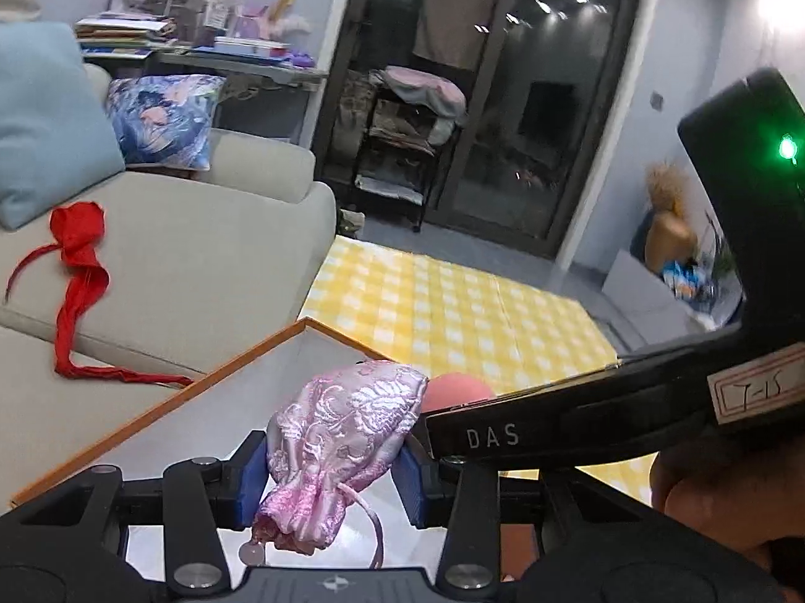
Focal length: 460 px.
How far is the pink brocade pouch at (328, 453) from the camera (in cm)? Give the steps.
Physical span ≈ 3.6 cm
Edge pixels: (267, 438), (387, 468)
Span in pixels = sqrt((387 - 267)^2 + (468 - 438)^2) = 124 px
Depth = focal length * physical span / span in pixels = 460 * 3.6 / 124 = 13.4 cm
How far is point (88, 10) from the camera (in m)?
1.080
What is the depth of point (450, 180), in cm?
257.7
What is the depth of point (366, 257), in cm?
88.2
